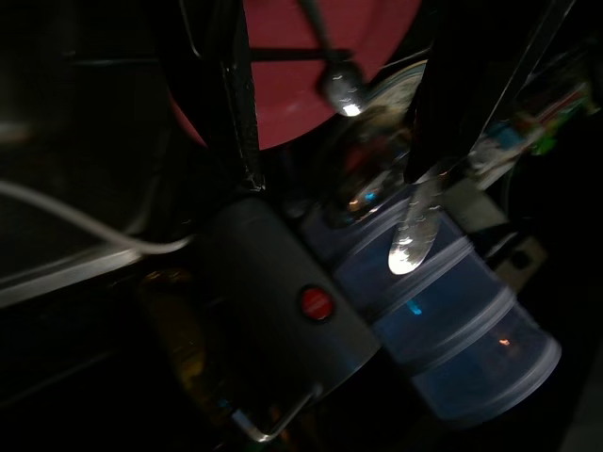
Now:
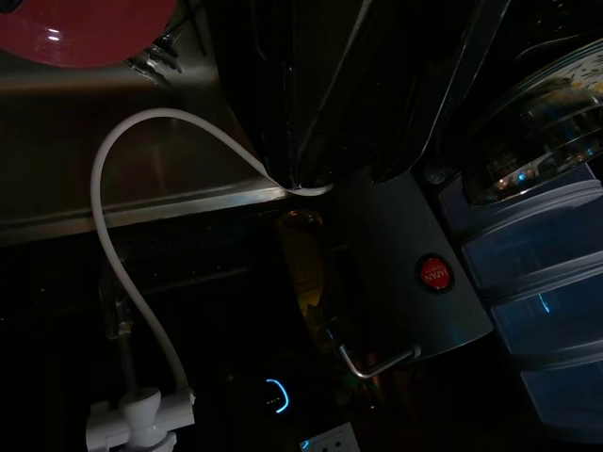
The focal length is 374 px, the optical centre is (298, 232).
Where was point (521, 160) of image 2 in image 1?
[367, 180]
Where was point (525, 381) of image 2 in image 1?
[417, 386]
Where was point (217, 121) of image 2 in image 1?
[37, 186]
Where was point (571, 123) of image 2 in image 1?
[396, 142]
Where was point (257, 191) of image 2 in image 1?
[103, 259]
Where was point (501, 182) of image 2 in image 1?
[354, 203]
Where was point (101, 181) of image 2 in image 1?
out of view
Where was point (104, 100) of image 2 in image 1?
out of view
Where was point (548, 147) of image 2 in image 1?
[386, 164]
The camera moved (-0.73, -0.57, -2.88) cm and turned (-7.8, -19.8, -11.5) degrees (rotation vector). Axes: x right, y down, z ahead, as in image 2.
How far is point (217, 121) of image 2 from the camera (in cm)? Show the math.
In image 1: (37, 186)
Lens distortion: small
With the camera's turn undone = (37, 186) rotated by (7.8, 19.8, 11.5) degrees = (208, 110)
Shift in y = 110 - 121 = -11 px
Pixels from centre = 110 - 232 = -122 px
Depth = (focal length * move down - pixels from centre * move ahead) / shift = (374 * (-0.57) - (-122) * (-2.88)) / (-11) = (-213.18 - 351.36) / (-11) = -564.54 / (-11) = 51.3 cm
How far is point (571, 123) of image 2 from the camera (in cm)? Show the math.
In image 1: (396, 142)
Lens distortion: too large to triangulate
Depth ≈ 34.6 cm
